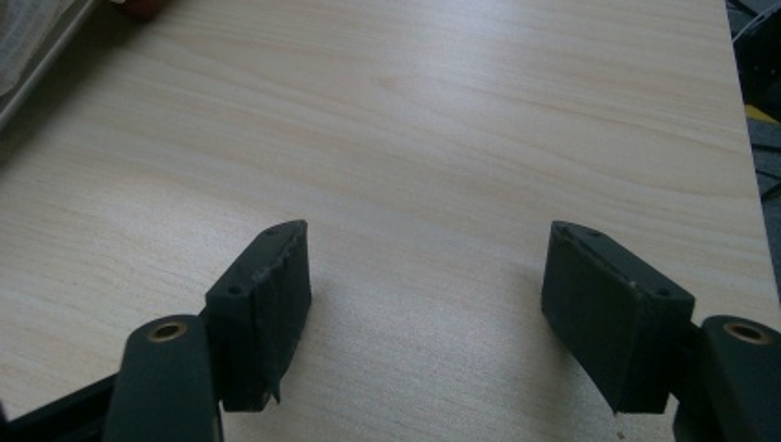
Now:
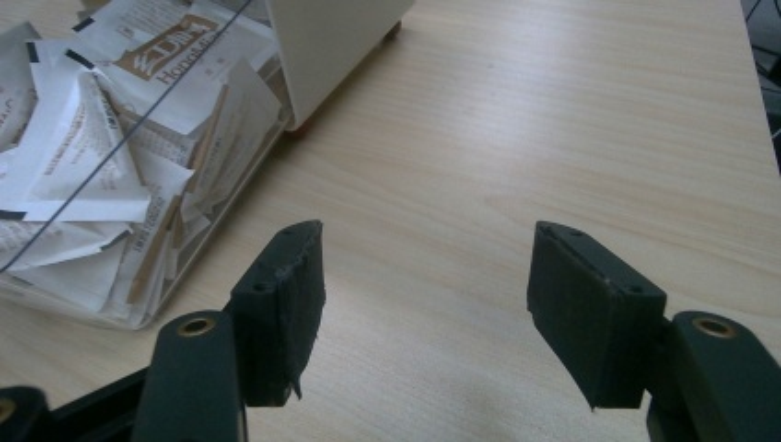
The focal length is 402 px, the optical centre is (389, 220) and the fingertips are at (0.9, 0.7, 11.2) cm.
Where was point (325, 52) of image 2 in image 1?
out of view
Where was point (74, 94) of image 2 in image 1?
out of view
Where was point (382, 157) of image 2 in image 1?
[254, 39]
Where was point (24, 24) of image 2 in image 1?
out of view
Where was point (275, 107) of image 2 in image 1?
out of view
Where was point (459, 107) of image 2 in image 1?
out of view
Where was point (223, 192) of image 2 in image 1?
[6, 81]
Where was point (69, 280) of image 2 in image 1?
out of view
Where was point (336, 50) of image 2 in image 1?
out of view
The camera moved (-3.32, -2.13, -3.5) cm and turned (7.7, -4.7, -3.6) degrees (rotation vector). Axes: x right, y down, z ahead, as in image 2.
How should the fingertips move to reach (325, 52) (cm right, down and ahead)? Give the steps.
In image 1: out of view, so can't triangulate
Depth ≈ 19.6 cm
Right of the camera = (x − centre x) × depth ÷ focal length = (325 − 389) × 19.6 ÷ 402 = -3.1 cm
Down from the camera = (y − centre y) × depth ÷ focal length = (52 − 220) × 19.6 ÷ 402 = -8.2 cm
From the fingertips = (right, down, depth) − fingertips = (-3.1, -8.2, 19.6) − (0.9, 0.7, 11.2) = (-4.0, -8.9, 8.4) cm
Between the fingers? no
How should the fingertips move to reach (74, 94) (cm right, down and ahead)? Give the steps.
In image 1: out of view, so can't triangulate
Depth ≈ 15.0 cm
Right of the camera ≈ -11.9 cm
Down from the camera ≈ -4.8 cm
From the fingertips = (right, down, depth) − fingertips = (-11.9, -4.8, 15.0) − (0.9, 0.7, 11.2) = (-12.8, -5.5, 3.8) cm
Between the fingers? no
